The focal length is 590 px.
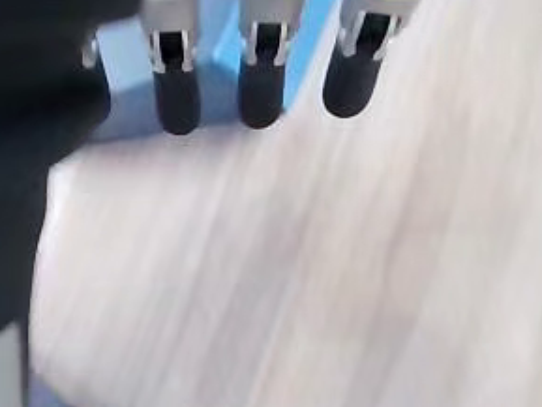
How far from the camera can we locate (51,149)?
61 millimetres

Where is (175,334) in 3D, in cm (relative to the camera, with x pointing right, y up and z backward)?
(-4.8, -6.7, -29.7)

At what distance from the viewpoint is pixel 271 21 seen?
0.161 m

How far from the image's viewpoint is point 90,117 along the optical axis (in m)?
0.067

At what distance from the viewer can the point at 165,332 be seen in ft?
0.987

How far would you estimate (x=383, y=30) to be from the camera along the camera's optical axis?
0.509 feet

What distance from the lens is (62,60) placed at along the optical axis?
6.0 centimetres

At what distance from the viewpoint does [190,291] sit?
30.4 cm

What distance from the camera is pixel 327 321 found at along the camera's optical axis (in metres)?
0.257

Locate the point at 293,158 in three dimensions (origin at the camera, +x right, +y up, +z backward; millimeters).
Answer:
(10, 22, -306)

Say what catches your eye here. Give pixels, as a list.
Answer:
- cabinet shelf (366,364)
